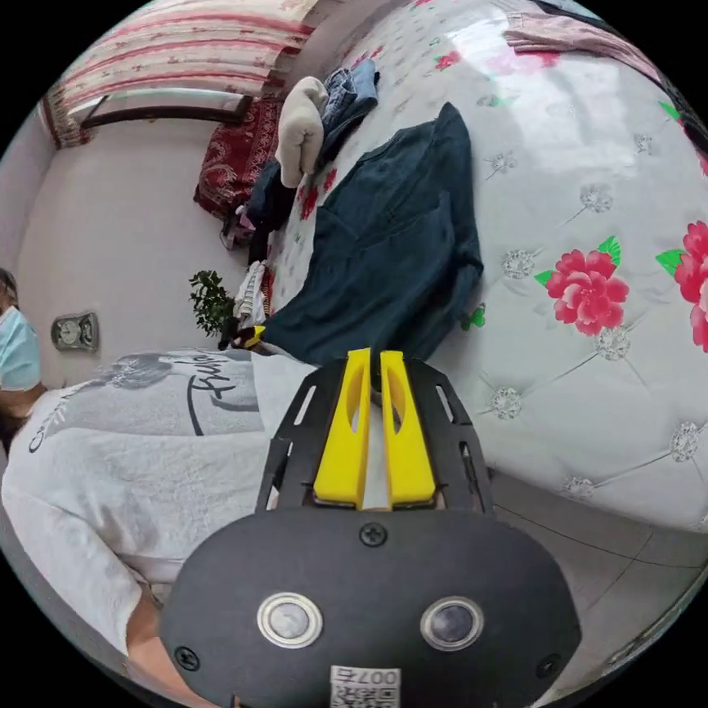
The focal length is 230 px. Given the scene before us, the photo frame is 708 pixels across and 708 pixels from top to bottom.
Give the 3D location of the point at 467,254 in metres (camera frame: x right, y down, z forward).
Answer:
(0.145, -0.129, 0.260)

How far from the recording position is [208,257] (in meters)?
1.82

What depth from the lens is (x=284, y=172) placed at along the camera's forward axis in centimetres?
73.0

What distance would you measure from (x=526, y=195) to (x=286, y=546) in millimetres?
367

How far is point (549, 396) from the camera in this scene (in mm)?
188

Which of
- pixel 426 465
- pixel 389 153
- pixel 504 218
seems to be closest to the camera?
pixel 426 465

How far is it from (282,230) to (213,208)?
1.21 meters

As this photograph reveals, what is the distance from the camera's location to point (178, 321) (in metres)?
1.76

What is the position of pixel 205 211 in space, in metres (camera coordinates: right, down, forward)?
(-1.443, -1.371, 1.713)

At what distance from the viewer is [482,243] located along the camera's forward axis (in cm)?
25.8

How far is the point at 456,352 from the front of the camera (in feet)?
0.96

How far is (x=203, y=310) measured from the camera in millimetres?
1513

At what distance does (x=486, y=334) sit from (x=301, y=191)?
3.623 ft

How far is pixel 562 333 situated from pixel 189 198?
9.008ft

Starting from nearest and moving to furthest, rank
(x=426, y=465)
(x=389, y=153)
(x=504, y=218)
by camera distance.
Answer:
(x=426, y=465)
(x=504, y=218)
(x=389, y=153)

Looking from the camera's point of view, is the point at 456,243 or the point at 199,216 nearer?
the point at 456,243

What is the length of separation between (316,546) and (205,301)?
187.2 cm

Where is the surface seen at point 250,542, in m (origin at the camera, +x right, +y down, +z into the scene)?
(-0.026, 0.045, 0.041)

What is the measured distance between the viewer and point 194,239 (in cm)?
172.1

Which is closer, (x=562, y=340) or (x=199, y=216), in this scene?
(x=562, y=340)

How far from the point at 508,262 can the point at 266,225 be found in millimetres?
1321

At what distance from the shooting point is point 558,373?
0.18 m

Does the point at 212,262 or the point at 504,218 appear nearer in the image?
the point at 504,218
